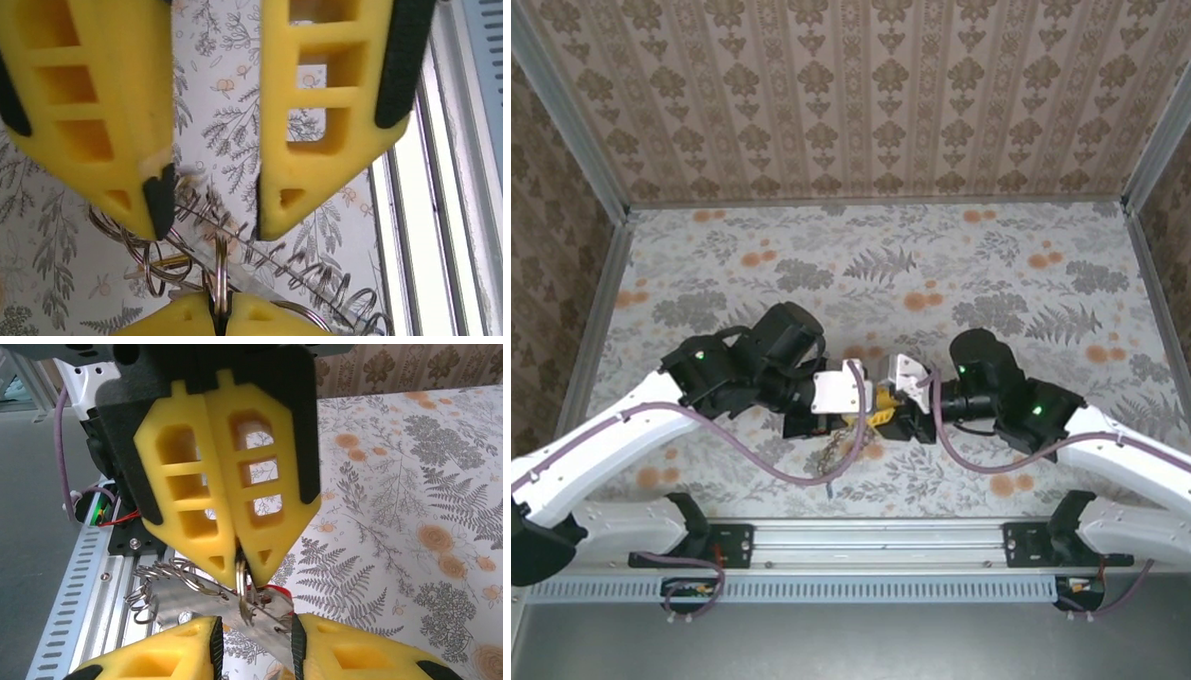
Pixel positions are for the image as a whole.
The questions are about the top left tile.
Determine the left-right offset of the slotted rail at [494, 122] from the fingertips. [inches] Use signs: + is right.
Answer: 8.2
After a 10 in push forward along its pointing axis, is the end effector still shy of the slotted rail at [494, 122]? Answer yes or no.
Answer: no
